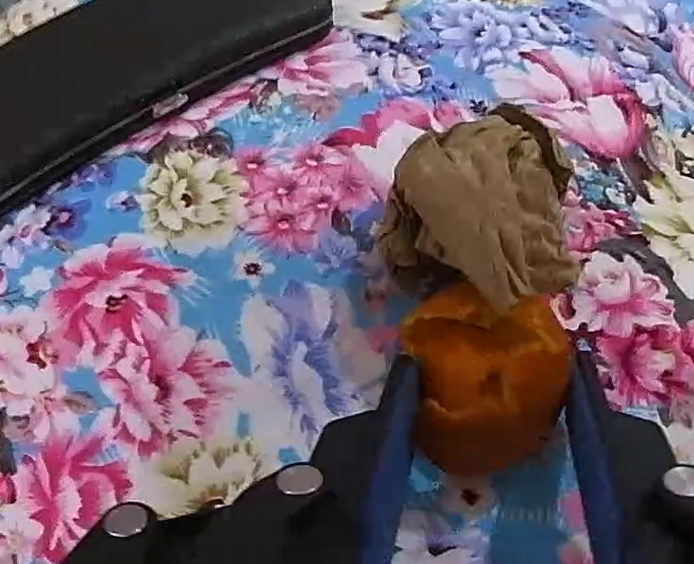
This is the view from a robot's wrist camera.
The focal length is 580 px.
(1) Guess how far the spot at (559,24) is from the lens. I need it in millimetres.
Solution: 213
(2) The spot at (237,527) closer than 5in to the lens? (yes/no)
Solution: Yes
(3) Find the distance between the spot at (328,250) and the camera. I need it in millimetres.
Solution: 151
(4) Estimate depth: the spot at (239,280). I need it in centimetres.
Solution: 15
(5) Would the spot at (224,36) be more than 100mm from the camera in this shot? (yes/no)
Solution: Yes
